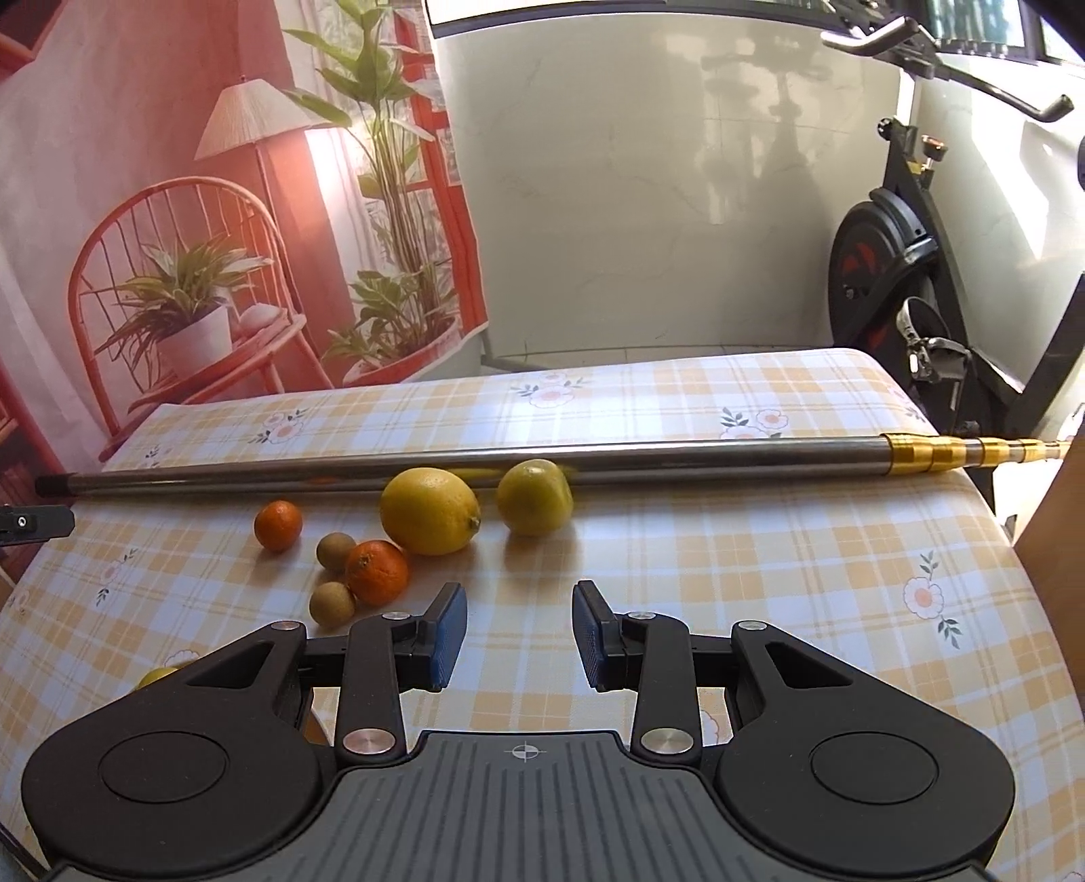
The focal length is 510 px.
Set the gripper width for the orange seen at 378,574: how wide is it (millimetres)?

39 mm

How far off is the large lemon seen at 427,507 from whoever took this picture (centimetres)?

29.0 cm

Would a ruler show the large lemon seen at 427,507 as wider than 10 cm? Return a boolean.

false

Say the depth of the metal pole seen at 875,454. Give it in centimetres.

28.6 cm

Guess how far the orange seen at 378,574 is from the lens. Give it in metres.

0.281 m

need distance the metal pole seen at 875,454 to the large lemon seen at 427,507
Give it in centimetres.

30.0 cm

